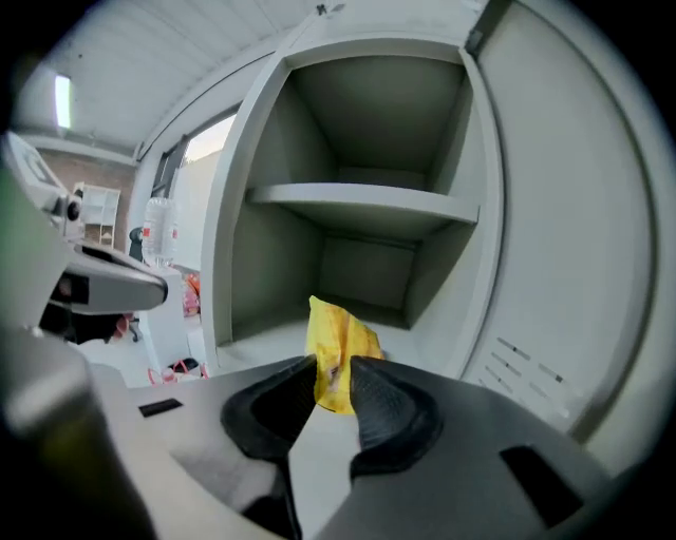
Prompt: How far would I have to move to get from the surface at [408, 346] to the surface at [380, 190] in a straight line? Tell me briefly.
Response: About 244 mm apart.

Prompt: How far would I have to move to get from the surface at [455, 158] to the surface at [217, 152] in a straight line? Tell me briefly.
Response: About 1974 mm apart.

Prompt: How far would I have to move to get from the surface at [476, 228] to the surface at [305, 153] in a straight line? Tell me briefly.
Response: About 336 mm apart.

